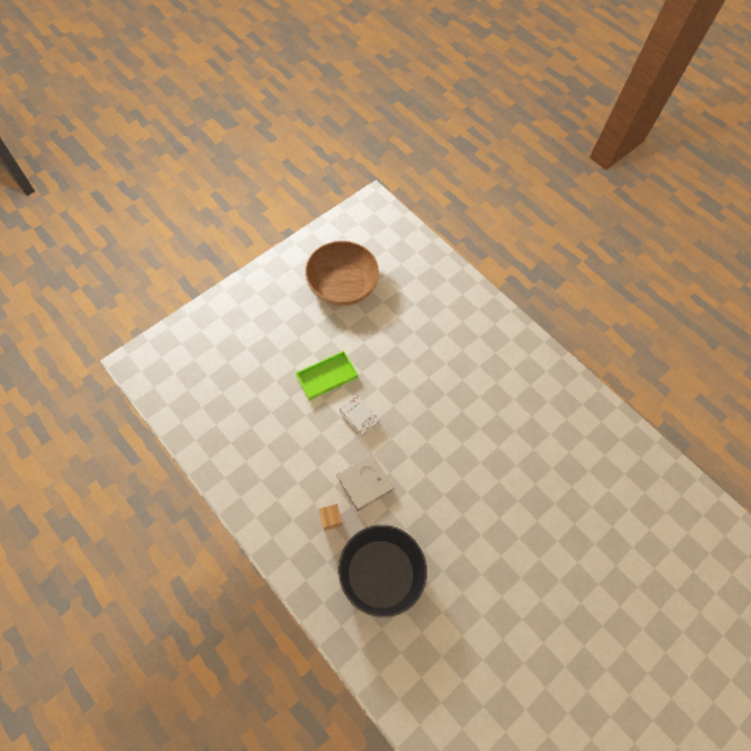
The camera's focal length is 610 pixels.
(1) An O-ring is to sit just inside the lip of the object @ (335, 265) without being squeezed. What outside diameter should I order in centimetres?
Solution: 14.8
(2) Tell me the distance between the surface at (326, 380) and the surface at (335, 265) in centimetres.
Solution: 27.5
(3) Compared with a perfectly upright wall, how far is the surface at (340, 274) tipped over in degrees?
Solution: 90
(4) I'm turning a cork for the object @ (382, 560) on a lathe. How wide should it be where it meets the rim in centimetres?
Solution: 14.0
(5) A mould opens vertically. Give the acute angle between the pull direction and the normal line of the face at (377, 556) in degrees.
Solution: 0
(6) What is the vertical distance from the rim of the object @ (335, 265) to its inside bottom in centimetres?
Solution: 4.3
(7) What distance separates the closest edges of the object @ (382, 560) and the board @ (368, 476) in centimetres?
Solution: 4.9
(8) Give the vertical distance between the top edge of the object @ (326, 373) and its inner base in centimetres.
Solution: 1.5
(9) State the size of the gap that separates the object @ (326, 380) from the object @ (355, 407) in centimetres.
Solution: 3.8
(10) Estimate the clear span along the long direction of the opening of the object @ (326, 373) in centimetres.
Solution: 10.3
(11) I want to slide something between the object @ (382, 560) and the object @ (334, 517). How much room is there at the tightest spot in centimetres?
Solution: 3.6
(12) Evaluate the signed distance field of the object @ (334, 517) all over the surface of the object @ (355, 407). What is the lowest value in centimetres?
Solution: 14.3
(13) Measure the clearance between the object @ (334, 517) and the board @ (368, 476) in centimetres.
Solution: 2.8
